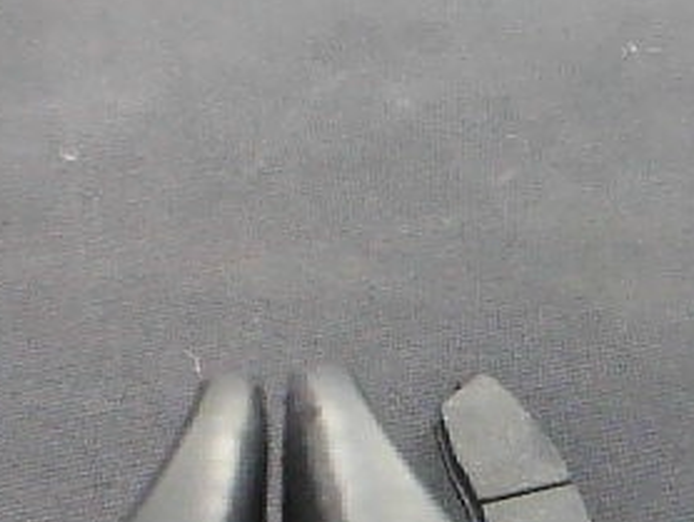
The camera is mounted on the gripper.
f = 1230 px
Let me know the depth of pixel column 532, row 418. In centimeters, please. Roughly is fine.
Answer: From where the picture was taken, pixel column 532, row 418 is about 43 centimeters away.
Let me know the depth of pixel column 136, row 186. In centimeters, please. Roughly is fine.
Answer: From where the picture was taken, pixel column 136, row 186 is about 53 centimeters away.
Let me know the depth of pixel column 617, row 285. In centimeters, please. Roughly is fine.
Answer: From where the picture was taken, pixel column 617, row 285 is about 49 centimeters away.
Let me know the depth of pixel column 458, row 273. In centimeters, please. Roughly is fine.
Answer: From where the picture was taken, pixel column 458, row 273 is about 49 centimeters away.
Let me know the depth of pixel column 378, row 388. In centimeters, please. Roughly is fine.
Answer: From where the picture was taken, pixel column 378, row 388 is about 45 centimeters away.
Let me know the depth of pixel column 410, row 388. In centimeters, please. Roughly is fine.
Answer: From where the picture was taken, pixel column 410, row 388 is about 45 centimeters away.
